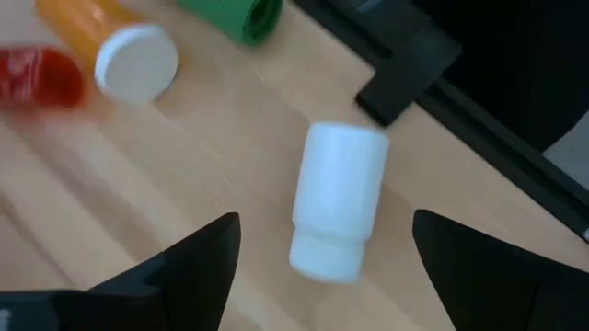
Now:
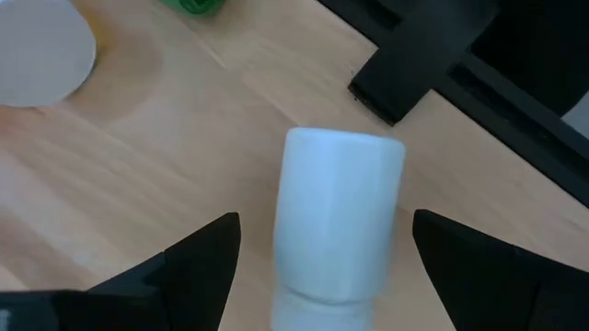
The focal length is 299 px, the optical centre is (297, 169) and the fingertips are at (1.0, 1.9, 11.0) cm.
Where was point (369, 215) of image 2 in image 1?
[360, 185]
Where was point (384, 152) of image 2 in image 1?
[372, 142]
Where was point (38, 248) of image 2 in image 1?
[123, 209]
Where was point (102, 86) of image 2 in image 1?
[178, 92]
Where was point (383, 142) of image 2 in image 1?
[372, 135]
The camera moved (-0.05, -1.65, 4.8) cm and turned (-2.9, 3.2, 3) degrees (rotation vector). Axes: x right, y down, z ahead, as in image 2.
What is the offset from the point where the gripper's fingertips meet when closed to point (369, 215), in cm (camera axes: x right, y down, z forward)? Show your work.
Match in image 1: (360, 185)
Lens distortion: small
Corrected for the turn = (360, 185) rotated by (2.9, -3.2, -3) degrees = (343, 167)
Disparity in y = 167 − 215 = -48 px
Pixels from centre = 167 − 169 = -2 px
Depth = (focal length × move down − pixels from centre × move ahead) ÷ disparity = (299 × (-1.65) − (-2) × 4.8) ÷ (-48) = (-493.35 − (-9.6)) ÷ (-48) = -483.75 ÷ (-48) = 10.1 cm
Right of the camera = (x − centre x) × depth ÷ focal length = (369 − 297) × 10.1 ÷ 299 = 2.4 cm
Down from the camera = (y − centre y) × depth ÷ focal length = (215 − 169) × 10.1 ÷ 299 = 1.6 cm
Offset = (right, down, depth) − fingertips = (2.4, 1.6, 10.1) − (1.0, 1.9, 11.0) = (1.4, -0.3, -0.9) cm
Between the fingers? yes
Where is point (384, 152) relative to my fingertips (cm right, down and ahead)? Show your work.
Match in image 1: (372, 142)
Lens distortion: small
Corrected for the turn = (372, 142) rotated by (2.9, -3.2, -3) degrees = (353, 124)
Disparity in x = 353 − 384 = -31 px
Pixels from centre = 353 − 297 = 56 px
Depth = (focal length × move right − pixels from centre × move ahead) ÷ disparity = (299 × (-0.05) − 56 × 4.8) ÷ (-31) = (-14.95 − 268.8) ÷ (-31) = -283.75 ÷ (-31) = 9.2 cm
Right of the camera = (x − centre x) × depth ÷ focal length = (384 − 297) × 9.2 ÷ 299 = 2.7 cm
Down from the camera = (y − centre y) × depth ÷ focal length = (152 − 169) × 9.2 ÷ 299 = -0.5 cm
Offset = (right, down, depth) − fingertips = (2.7, -0.5, 9.2) − (1.0, 1.9, 11.0) = (1.7, -2.4, -1.8) cm
Between the fingers? no
